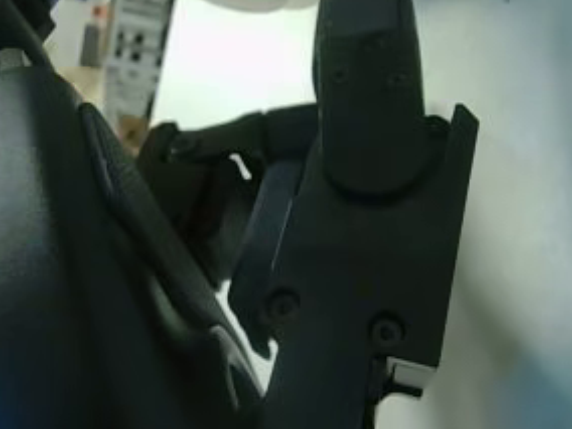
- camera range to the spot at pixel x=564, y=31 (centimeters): 11.5
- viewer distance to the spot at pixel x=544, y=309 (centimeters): 11.0
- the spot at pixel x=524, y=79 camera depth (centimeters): 12.2
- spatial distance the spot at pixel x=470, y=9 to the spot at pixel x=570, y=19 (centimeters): 2.9
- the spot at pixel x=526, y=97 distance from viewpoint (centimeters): 12.1
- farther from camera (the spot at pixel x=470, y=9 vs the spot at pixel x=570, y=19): spot at pixel x=470, y=9
